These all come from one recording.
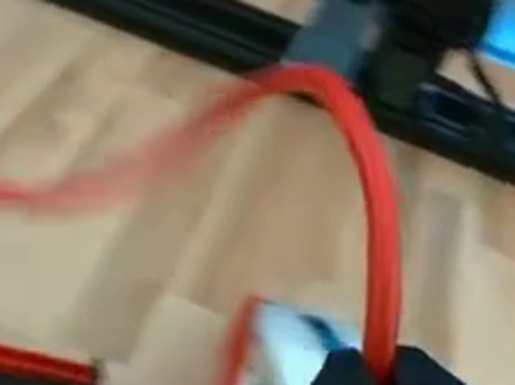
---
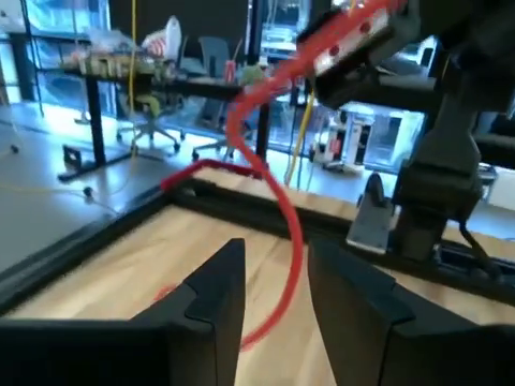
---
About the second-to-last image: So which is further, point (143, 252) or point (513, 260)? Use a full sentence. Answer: Of point (143, 252) and point (513, 260), the one farther from the camera is point (513, 260).
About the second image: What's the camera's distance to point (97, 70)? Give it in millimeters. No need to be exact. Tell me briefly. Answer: The camera's distance to point (97, 70) comes out to 1976 millimetres.
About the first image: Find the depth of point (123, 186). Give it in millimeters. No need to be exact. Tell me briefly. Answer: Point (123, 186) has a depth from the camera of 455 millimetres.
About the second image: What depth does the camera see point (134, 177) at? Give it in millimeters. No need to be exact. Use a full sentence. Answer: The estimated depth of point (134, 177) from the camera is 2609 millimetres.
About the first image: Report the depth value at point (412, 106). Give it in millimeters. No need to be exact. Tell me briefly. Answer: Along the camera's viewing axis, point (412, 106) is 562 millimetres out.
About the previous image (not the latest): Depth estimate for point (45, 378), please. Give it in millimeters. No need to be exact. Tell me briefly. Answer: Point (45, 378) lies at roughly 327 millimetres from the camera.
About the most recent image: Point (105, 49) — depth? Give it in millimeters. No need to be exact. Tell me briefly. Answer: The range from the camera to point (105, 49) is 2086 millimetres.
